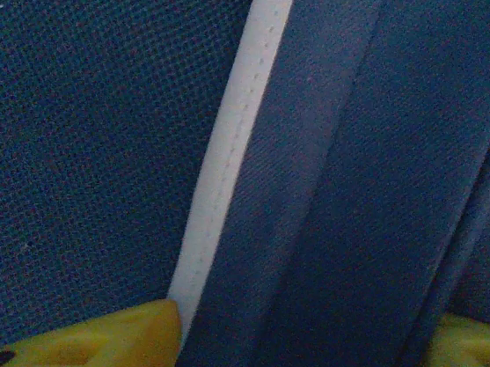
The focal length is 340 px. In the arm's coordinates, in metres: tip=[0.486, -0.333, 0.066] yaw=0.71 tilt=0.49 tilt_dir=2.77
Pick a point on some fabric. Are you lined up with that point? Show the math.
Fabric: at (114, 77)
Spot straight below the gripper: (286, 320)
Offset right in the image ≈ -0.041 m
Offset up in the image ≈ 0.064 m
Image right, in the arm's axes = (cos(yaw), sin(yaw)) = (cos(0.71), sin(0.71)) = (0.758, 0.652)
Image up, in the arm's axes = (-sin(yaw), cos(yaw)) = (-0.652, 0.758)
Move = offset right × image right + offset up × image up = -0.041 × (0.758, 0.652) + 0.064 × (-0.652, 0.758) = (-0.073, 0.022) m
Target = tip + move = (0.486, -0.333) + (-0.073, 0.022) = (0.413, -0.311) m
Length of the move = √((-0.073)² + 0.022²) = 0.076 m
Lined up (within 0.02 m)? 0.076 ≥ 0.02, so no
